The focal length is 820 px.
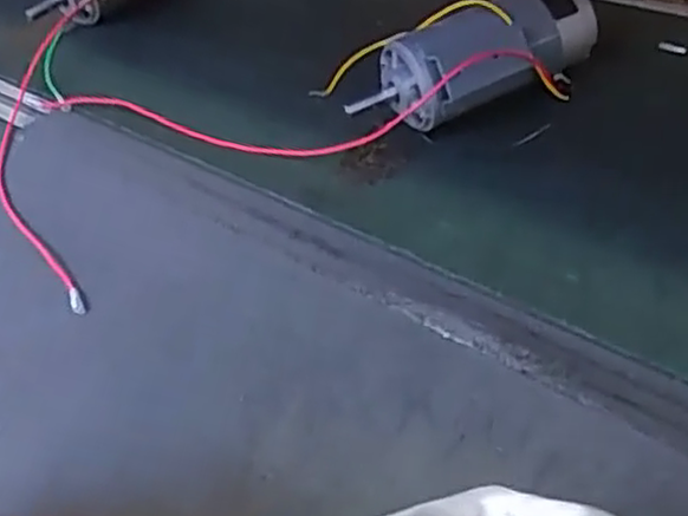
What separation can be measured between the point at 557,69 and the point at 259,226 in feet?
1.003

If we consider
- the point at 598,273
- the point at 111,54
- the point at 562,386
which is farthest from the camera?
the point at 111,54

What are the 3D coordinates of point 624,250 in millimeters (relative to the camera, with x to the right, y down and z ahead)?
(193, -4, 542)

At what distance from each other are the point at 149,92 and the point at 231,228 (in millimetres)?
250

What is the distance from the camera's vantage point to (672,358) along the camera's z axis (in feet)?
1.548

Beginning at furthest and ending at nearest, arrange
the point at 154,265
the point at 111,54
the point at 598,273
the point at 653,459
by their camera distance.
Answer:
the point at 111,54 > the point at 154,265 > the point at 598,273 > the point at 653,459

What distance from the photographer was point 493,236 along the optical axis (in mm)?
582

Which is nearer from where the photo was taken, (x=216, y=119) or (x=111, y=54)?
(x=216, y=119)

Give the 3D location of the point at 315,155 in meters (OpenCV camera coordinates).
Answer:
(-0.023, -0.088, 0.691)

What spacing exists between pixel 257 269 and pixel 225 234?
0.049 metres

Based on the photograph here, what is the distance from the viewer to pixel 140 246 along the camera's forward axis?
0.647m

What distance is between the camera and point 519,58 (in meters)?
0.640

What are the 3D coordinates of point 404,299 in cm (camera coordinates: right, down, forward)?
(4.3, 2.7, 55.7)

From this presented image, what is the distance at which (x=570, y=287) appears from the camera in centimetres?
53.3

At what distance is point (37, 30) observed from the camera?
0.981m

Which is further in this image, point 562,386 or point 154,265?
point 154,265

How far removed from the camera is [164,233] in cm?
65.3

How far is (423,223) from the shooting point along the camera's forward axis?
60.6cm

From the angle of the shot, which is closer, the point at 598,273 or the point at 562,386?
the point at 562,386

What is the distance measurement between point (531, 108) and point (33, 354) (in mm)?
444

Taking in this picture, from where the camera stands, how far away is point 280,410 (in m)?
0.509

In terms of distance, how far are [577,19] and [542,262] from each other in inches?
10.22

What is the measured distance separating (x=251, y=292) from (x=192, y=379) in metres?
0.072
